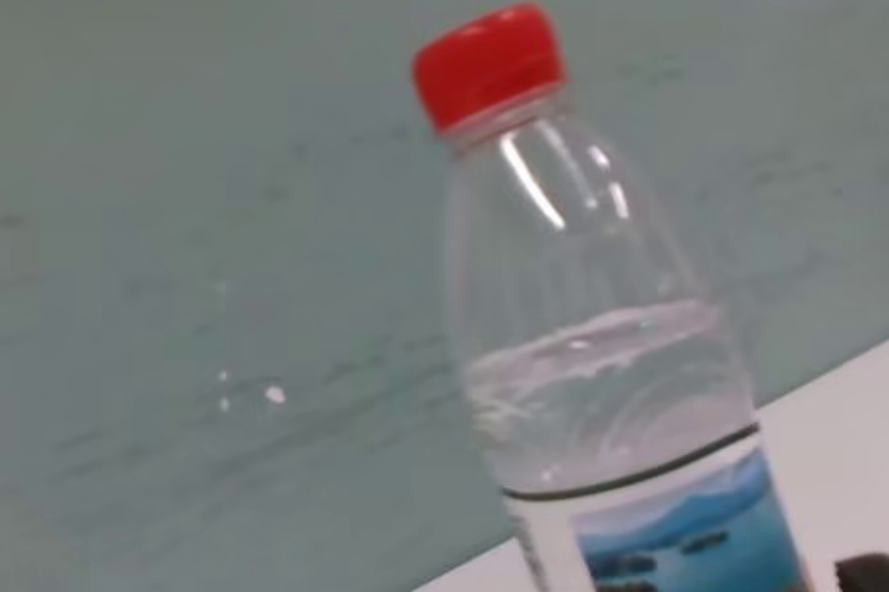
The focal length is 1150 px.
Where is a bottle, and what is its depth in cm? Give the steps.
Pixel: (604, 378)
Edge pixels: (479, 435), (735, 349)
Apparent size = sqrt((735 - 479)^2 + (435 - 349)^2) = 270 px
True size ≈ 5.9 cm
Depth = focal length * true size / apparent size = 1150 * 5.9 / 270 = 25.1 cm
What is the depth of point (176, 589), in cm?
55.2
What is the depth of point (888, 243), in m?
0.747
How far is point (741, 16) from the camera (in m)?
0.686
